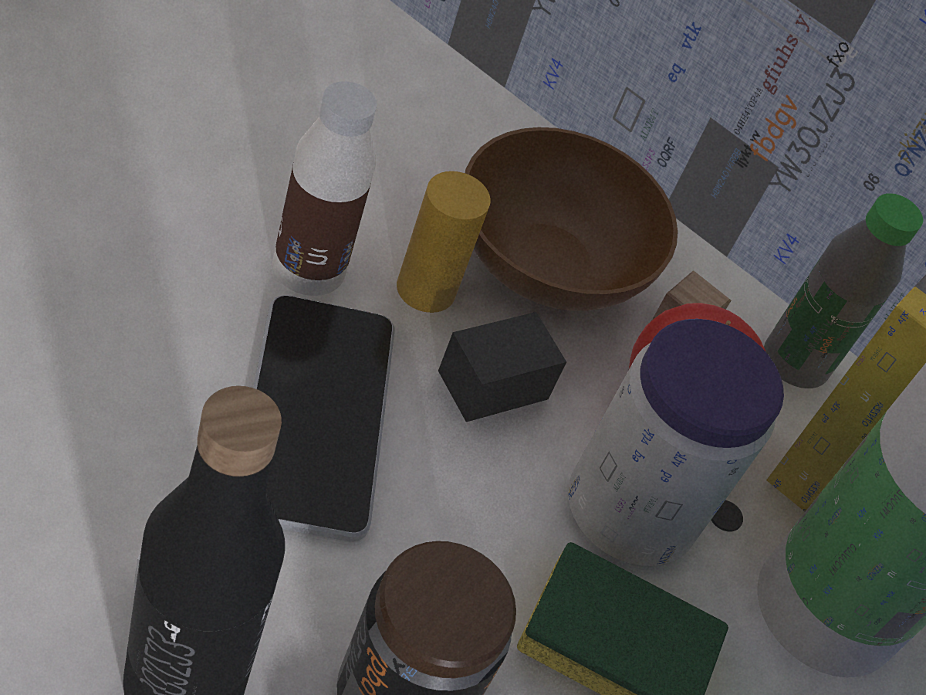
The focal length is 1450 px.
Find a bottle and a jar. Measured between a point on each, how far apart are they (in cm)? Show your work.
Bottle: at (843, 293), depth ≈ 87.5 cm
Jar: at (431, 625), depth ≈ 65.4 cm
Difference in the image plane ≈ 29.1 cm
Depth difference = 87.5 - 65.4 = 22.1 cm
Distance = √(difference in the image plane² + depth difference²) = √(29.1² + 22.1²) = 36.5 cm
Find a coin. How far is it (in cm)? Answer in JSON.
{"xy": [728, 517], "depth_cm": 86.2}
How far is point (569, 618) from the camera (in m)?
0.77
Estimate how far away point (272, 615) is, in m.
0.75
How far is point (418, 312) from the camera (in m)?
0.90
